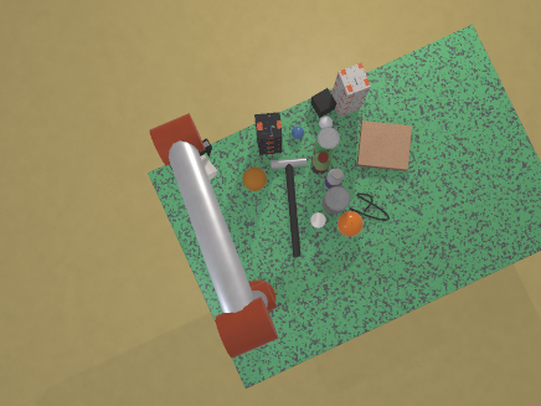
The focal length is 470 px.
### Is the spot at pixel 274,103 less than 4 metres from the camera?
Yes.

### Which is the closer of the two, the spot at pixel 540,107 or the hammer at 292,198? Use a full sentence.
Between the spot at pixel 540,107 and the hammer at 292,198, the lens is nearest to the hammer at 292,198.

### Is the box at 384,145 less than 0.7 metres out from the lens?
No.

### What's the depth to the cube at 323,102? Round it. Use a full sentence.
By my estimate, the cube at 323,102 is 1.5 metres from the camera.

